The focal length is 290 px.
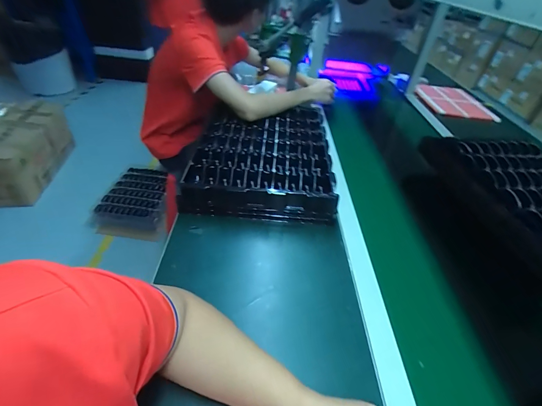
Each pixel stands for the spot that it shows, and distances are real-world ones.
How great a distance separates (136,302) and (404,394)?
382mm

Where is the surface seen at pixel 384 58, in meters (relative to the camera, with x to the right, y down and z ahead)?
(0.518, -0.658, 1.335)

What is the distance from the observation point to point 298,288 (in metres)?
0.503

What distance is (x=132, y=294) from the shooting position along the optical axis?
268 mm

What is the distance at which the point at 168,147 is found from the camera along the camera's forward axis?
1122mm

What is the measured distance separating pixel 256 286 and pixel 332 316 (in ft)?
0.437

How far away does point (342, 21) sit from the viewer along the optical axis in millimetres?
1185

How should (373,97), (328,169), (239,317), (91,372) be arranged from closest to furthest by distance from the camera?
(91,372), (239,317), (328,169), (373,97)

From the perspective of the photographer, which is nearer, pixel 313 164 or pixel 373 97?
pixel 313 164

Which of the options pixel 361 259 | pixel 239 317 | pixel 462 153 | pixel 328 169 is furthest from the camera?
pixel 462 153

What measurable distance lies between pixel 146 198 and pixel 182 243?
1197 mm

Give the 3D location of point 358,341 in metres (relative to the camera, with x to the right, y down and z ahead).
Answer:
(0.130, 0.205, 0.434)

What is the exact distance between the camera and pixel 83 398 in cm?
18.2

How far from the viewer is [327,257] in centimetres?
55.6

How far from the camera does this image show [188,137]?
3.503 feet

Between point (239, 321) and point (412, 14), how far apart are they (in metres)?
1.295

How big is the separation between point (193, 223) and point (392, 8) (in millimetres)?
1183

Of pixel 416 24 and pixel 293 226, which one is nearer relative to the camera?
pixel 293 226

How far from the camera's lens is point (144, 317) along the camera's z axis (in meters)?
0.270

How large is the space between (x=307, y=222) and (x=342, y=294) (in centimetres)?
17.5

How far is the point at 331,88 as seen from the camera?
99.1 cm

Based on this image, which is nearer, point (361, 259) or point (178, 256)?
point (178, 256)

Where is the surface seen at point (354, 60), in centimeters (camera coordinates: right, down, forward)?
(38.5, -65.5, 134.7)
